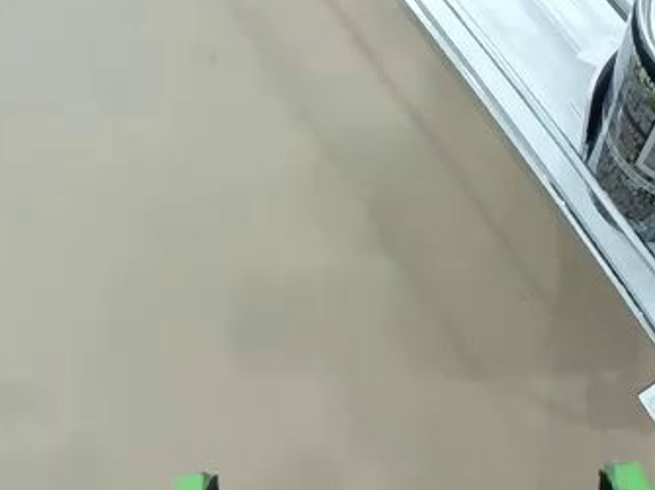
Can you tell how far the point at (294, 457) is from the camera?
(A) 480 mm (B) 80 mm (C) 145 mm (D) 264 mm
(D) 264 mm
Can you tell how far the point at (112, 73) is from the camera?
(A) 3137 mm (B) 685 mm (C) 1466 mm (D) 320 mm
(D) 320 mm
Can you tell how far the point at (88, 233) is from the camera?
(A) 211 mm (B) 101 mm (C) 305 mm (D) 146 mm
(C) 305 mm
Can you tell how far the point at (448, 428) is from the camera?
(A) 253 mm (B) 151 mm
(A) 253 mm
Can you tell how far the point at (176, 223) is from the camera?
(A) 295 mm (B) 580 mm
(A) 295 mm
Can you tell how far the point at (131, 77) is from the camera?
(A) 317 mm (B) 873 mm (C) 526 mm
(A) 317 mm
